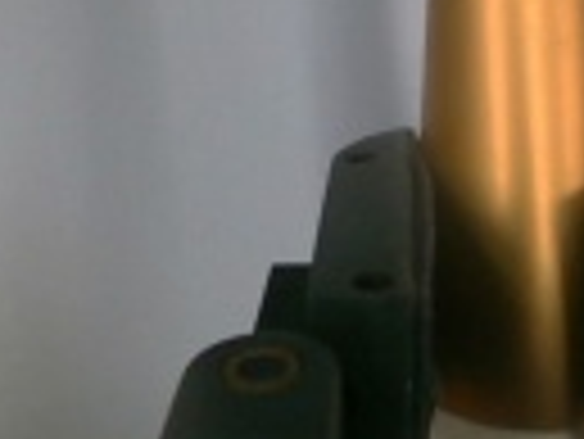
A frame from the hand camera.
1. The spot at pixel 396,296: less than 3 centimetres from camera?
Nope
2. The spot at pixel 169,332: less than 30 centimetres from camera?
Yep
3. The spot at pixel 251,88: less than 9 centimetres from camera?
Nope
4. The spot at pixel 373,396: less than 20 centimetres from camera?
Yep
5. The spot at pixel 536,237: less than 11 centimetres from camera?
Yep
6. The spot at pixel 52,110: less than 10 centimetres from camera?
Nope
